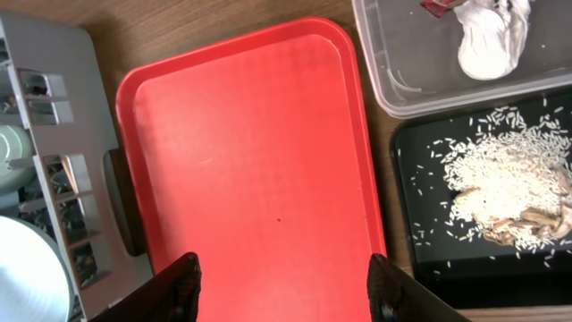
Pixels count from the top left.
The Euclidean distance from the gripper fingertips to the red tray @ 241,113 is 266 millimeters.
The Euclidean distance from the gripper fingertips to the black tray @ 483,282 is 299 millimeters.
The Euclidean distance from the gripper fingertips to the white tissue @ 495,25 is 262 millimeters.
